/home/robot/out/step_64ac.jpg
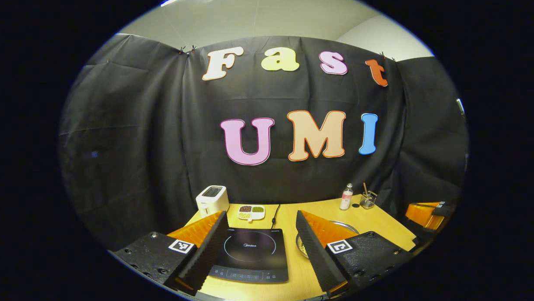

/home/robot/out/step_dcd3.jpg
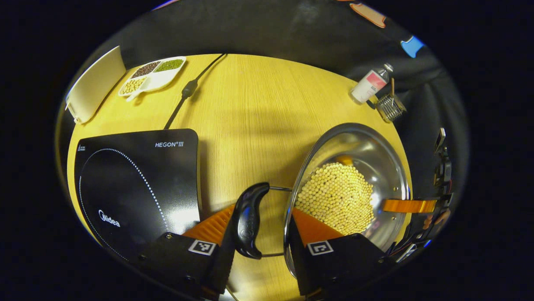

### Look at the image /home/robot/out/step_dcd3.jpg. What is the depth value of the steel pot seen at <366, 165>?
20.8 cm

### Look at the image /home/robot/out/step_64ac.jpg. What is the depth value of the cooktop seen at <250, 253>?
36.4 cm

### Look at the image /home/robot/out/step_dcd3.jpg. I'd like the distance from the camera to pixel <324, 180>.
19.8 cm

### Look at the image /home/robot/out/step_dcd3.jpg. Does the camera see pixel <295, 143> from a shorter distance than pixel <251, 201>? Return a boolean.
false

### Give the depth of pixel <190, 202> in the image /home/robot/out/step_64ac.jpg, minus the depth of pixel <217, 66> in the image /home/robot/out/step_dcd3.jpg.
50.9 cm

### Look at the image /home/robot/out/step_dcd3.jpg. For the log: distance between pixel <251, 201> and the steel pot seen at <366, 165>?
22.1 cm

